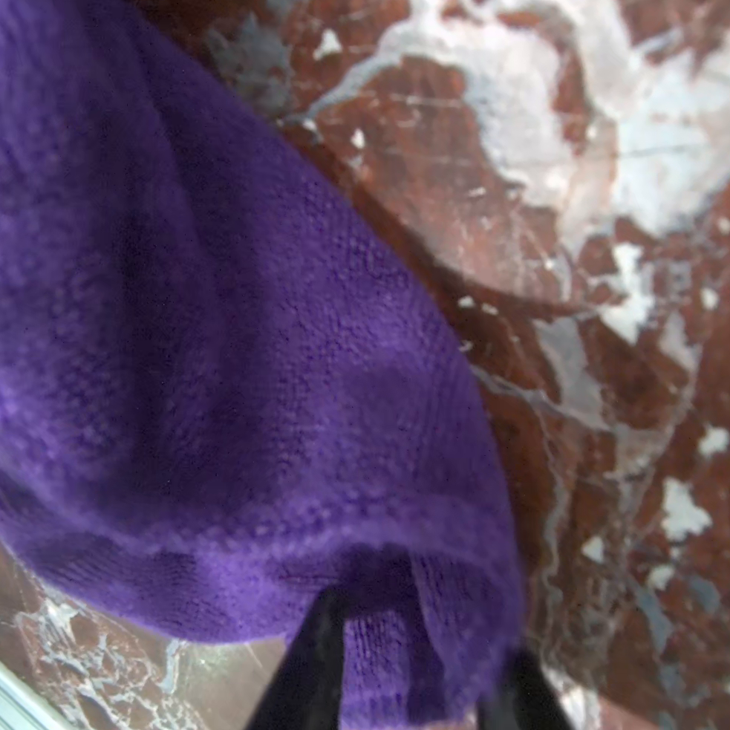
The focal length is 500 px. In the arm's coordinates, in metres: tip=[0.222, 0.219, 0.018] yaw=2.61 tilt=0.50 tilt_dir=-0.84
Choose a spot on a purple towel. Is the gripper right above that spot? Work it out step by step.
Purple towel: pixel (244, 350)
Going straight down, the gripper lands at: (396, 611)
Error right in the image ~ -0.020 m
Error up in the image ~ 0.048 m
Image right, in the arm's axes = (cos(yaw), sin(yaw)) = (cos(2.61), sin(2.61)) = (-0.862, 0.507)
Image up, in the arm's axes = (-sin(yaw), cos(yaw)) = (-0.507, -0.862)
Move = error right * image right + error up * image up = -0.020 * (-0.862, 0.507) + 0.048 * (-0.507, -0.862) = (-0.007, -0.052) m
Goal = tip + move = (0.222, 0.219) + (-0.007, -0.052) = (0.215, 0.167) m
Length of the move = sqrt((-0.007)**2 + (-0.052)**2) = 0.052 m
Lined up (within 0.02 m)? 0.052 >= 0.02, so no
